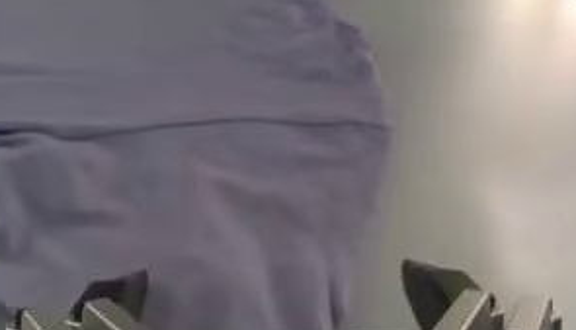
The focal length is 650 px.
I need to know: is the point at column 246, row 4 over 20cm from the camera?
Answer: yes
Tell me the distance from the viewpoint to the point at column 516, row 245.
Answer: The estimated depth of the point at column 516, row 245 from the camera is 29.1cm.
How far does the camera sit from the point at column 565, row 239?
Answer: The point at column 565, row 239 lies at roughly 29.9cm from the camera.
